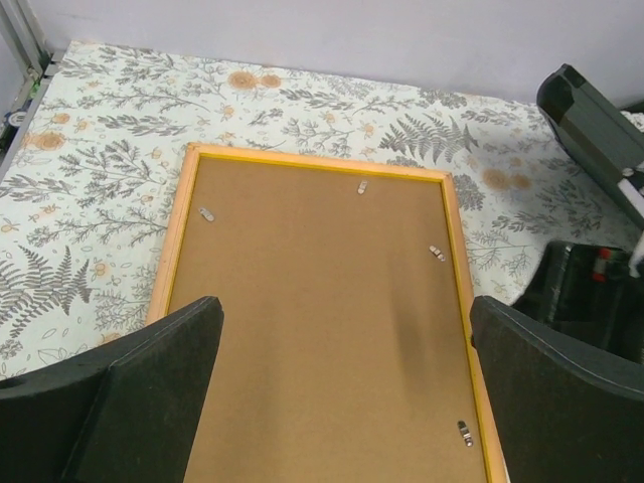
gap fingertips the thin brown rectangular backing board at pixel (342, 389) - 29.5 centimeters
